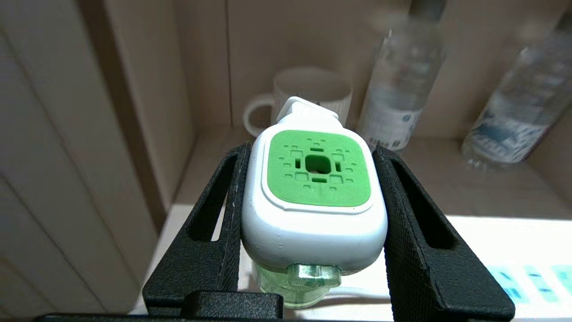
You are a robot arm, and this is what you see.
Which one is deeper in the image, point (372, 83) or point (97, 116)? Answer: point (97, 116)
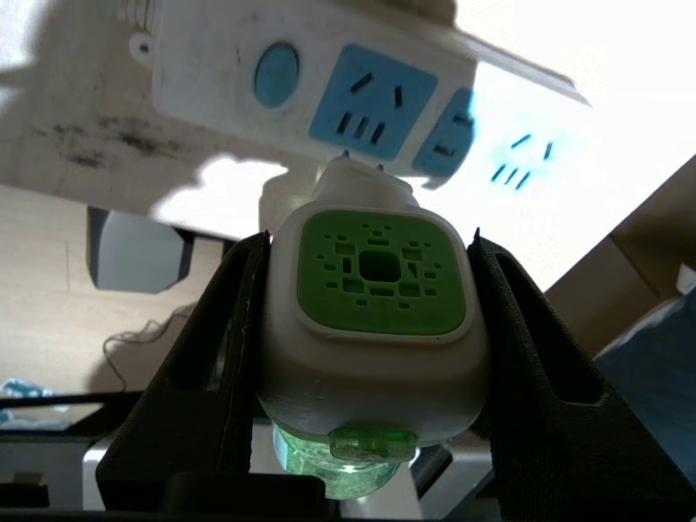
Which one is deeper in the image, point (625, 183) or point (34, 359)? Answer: point (34, 359)
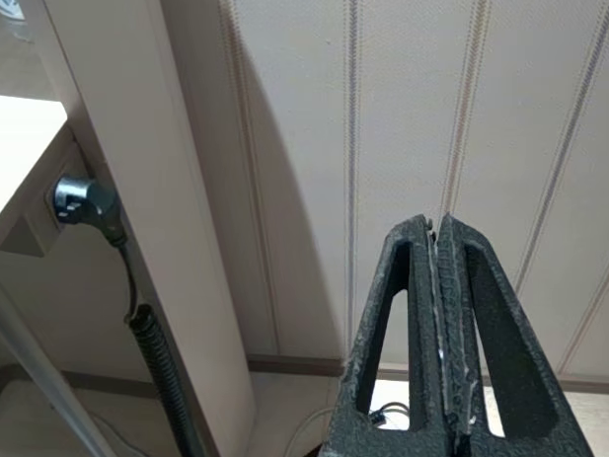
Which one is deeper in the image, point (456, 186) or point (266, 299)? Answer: point (266, 299)
